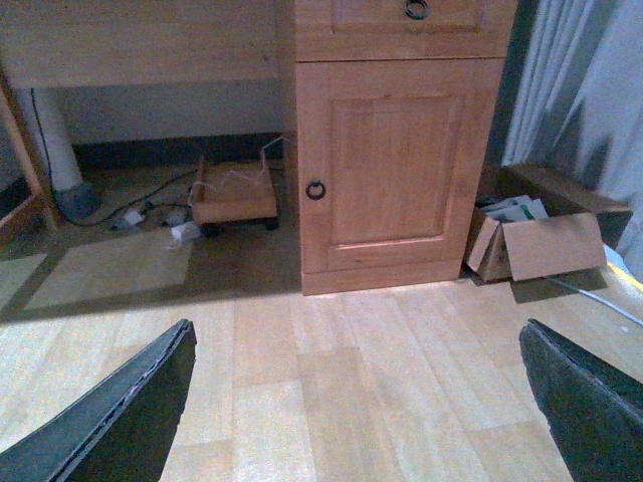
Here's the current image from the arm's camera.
Which one is farther, camera-wise: the point at 493,369 or the point at 297,278? Answer in a sentence.
When the point at 493,369 and the point at 297,278 are compared by camera distance, the farther is the point at 297,278.
What's nearer the camera in this picture, the point at 127,229 or the point at 486,115? Answer in a sentence.
In the depth comparison of the point at 127,229 and the point at 486,115, the closer one is the point at 486,115.
Tell me how far into the scene the point at 23,330 sits, measured from the camera. (in centimeters) Answer in a sentence.
Relative to the camera, the point at 23,330 sits at a depth of 90.0 cm.
Quick one: depth of the point at 105,393 (centimeters)? Answer in a sentence.
Measured from the camera, the point at 105,393 is 7.3 cm away.
Is the point at 603,286 less than 50 cm from the camera?
no
How much distance lies between the point at 493,369 and the point at 603,286, point to point (centimeters)? Answer in a sentence.
Taking depth into account, the point at 493,369 and the point at 603,286 are 38.1 cm apart.
